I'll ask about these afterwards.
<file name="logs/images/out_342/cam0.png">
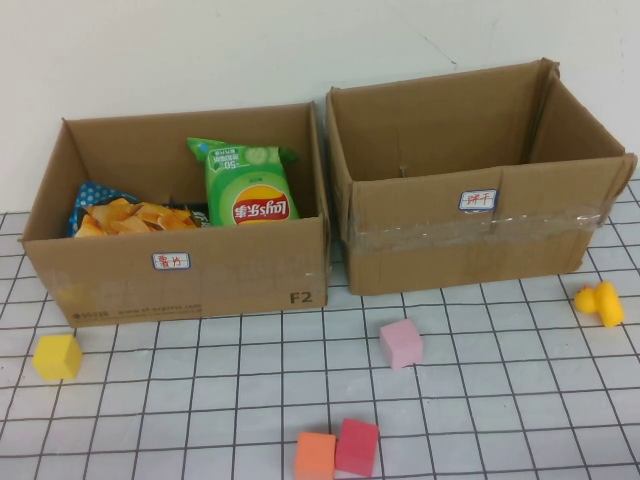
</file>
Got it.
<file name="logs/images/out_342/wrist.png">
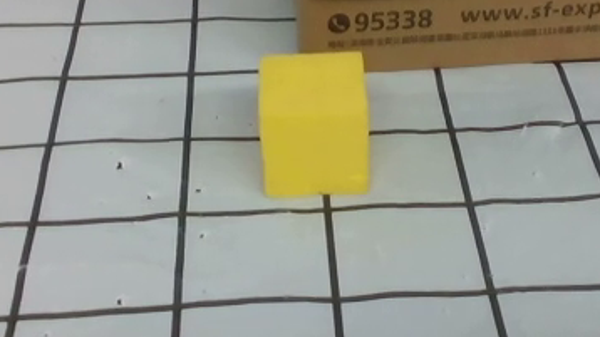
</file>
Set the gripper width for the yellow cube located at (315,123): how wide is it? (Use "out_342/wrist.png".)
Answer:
3.5 centimetres
